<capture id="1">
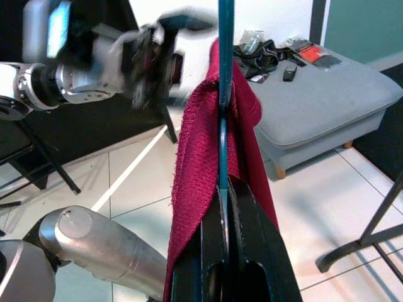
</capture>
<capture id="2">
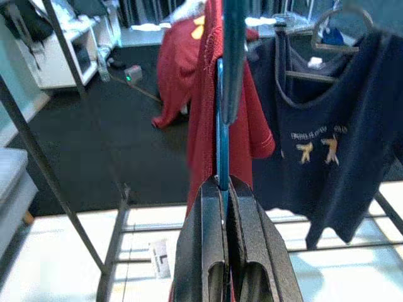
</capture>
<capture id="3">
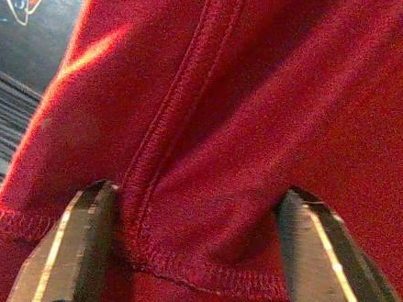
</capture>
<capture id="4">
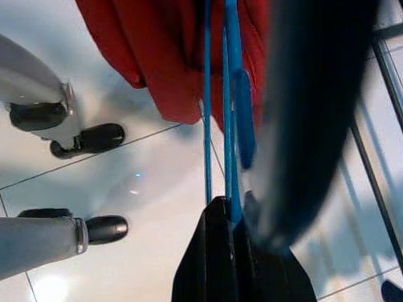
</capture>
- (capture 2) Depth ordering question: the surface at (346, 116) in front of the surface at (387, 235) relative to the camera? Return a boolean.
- true
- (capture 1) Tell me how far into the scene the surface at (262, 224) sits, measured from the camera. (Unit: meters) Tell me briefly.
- Somewhere near 0.075 meters.
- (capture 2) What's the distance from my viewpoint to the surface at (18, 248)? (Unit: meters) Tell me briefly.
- Around 0.973 meters.
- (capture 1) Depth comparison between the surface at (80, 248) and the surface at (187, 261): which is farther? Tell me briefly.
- The surface at (80, 248), I'd say.
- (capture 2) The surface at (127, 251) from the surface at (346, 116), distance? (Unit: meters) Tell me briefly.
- roughly 0.856 meters
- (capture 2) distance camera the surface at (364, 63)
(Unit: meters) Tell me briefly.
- Approximately 0.379 meters.
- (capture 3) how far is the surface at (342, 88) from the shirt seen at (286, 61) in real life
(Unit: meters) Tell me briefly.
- Roughly 0.016 meters in a straight line.
